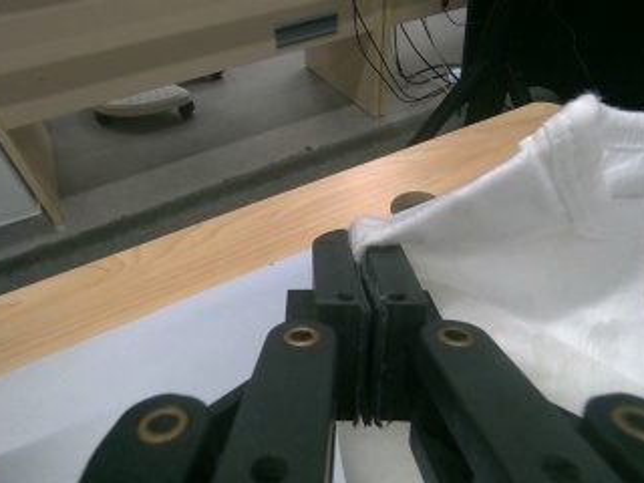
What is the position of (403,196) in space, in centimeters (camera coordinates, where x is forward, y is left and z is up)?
(40.3, -7.4, 4.2)

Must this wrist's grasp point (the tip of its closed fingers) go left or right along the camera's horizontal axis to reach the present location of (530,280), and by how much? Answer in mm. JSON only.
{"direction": "right", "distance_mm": 61}

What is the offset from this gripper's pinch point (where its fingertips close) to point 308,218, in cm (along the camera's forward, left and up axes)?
(27.7, 1.9, 2.7)

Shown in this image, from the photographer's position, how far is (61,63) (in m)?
1.06

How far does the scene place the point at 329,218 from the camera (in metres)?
0.39

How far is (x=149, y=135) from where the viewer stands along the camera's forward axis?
161.3cm

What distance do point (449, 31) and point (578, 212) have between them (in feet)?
5.75

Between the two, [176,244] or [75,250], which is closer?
[176,244]

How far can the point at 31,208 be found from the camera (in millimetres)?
1207

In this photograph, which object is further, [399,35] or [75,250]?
[399,35]

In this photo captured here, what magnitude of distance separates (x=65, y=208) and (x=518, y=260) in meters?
1.49

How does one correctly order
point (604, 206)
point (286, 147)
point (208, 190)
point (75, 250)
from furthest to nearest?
point (286, 147)
point (208, 190)
point (75, 250)
point (604, 206)

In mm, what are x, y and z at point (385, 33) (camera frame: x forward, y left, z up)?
(1418, -205, 678)

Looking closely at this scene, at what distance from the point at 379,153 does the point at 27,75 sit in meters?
1.02

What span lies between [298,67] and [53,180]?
3.686 ft

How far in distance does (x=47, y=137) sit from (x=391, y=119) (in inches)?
50.43

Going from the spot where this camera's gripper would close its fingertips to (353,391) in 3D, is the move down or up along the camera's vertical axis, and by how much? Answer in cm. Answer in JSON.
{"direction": "down", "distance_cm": 2.2}

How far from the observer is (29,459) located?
230 millimetres

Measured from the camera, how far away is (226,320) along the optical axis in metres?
0.29

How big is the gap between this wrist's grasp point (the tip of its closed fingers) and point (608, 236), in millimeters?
82

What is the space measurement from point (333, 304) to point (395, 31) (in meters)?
1.64

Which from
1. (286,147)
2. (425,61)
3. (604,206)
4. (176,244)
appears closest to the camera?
(604,206)

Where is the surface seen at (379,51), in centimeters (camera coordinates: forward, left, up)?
(145.6, -19.0, 63.6)

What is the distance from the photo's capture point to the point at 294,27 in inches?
50.46

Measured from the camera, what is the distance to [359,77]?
5.278 ft

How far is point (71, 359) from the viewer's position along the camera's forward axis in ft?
0.90

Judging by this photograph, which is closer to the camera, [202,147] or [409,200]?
[409,200]
